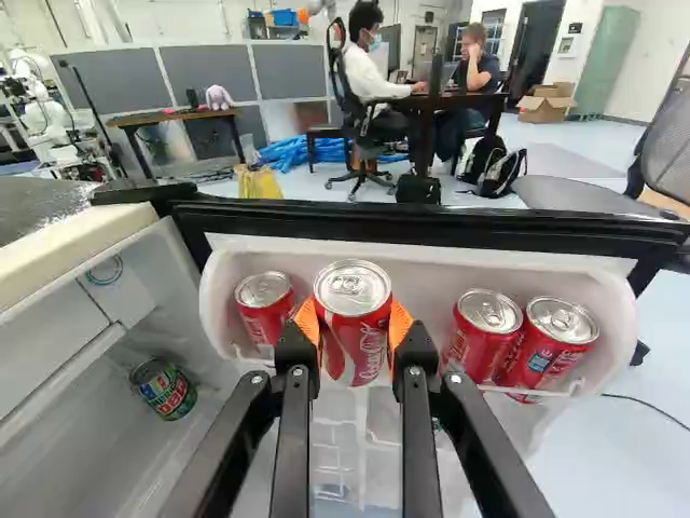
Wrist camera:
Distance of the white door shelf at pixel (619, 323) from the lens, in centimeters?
Roughly 20.0 centimeters.

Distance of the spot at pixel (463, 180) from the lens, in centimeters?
Roughly 261.3 centimeters.

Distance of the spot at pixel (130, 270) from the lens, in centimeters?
Roughly 32.2 centimeters.

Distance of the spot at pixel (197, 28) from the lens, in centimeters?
Roughly 587.0 centimeters.

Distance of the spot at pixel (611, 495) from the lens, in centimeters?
Roughly 66.7 centimeters.

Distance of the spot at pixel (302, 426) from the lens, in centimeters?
Roughly 10.2 centimeters.

